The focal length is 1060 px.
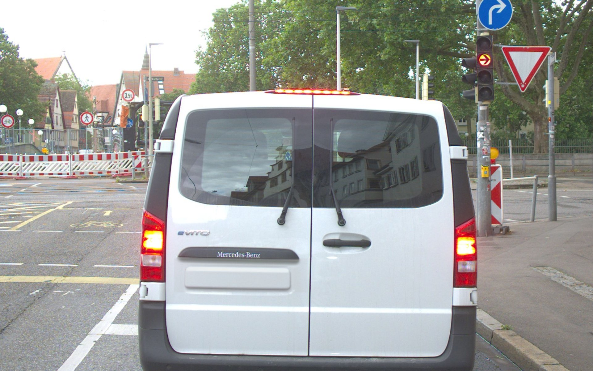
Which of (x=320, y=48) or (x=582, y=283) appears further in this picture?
(x=320, y=48)

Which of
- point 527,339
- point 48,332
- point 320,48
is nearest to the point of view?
point 527,339

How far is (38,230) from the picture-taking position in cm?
1824

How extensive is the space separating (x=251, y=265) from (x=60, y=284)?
6.78 m

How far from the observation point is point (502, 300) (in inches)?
409

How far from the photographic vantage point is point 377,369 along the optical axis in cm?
543

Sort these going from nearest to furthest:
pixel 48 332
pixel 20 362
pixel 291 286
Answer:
1. pixel 291 286
2. pixel 20 362
3. pixel 48 332

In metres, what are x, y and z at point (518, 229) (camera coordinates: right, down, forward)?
(4.02, 0.85, 18.96)

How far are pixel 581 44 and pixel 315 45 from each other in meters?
11.9

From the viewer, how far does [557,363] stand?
24.5 feet

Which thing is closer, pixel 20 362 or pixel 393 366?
pixel 393 366

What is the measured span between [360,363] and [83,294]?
6.16 metres

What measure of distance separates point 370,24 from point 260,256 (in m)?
37.5

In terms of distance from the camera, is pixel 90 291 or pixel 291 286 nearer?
pixel 291 286

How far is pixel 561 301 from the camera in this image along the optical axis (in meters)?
10.5

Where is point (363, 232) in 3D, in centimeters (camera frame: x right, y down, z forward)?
(35, 26, 544)

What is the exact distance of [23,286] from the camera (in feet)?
37.8

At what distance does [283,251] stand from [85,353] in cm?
314

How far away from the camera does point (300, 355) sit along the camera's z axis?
544 centimetres

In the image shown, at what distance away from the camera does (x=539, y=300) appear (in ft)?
34.4

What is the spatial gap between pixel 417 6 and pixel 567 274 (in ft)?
98.8

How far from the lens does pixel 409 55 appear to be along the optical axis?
52.0m

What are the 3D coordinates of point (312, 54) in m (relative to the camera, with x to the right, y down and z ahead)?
(0.82, -5.72, 47.90)
